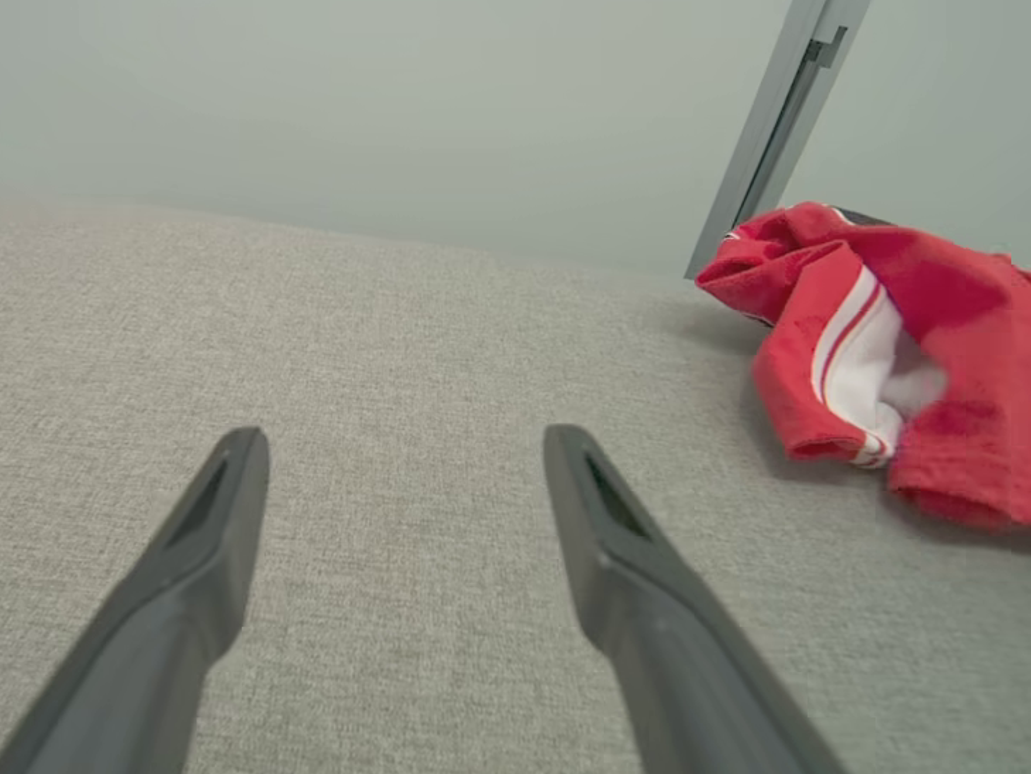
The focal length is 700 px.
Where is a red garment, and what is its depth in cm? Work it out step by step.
Location: (935, 378)
Edges: (898, 493), (968, 251)
Apparent span = √((968 − 898)² + (493 − 251)²) = 252 px
Real span ≈ 9.8 cm
Distance = focal length × real span / apparent span = 700 × 9.8 / 252 = 27.2 cm
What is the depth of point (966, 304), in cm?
26.3
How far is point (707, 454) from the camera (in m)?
0.270
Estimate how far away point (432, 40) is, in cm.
62.1
